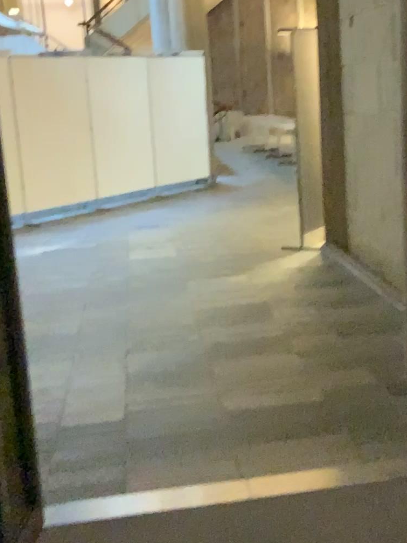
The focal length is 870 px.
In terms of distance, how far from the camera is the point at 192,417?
162 inches

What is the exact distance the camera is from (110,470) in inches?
142

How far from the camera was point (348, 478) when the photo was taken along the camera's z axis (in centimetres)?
339

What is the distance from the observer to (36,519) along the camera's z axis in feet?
10.5

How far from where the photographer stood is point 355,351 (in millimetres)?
4838

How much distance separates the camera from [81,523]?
127 inches

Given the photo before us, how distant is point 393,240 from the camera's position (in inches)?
188

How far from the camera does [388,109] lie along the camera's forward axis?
15.8 feet
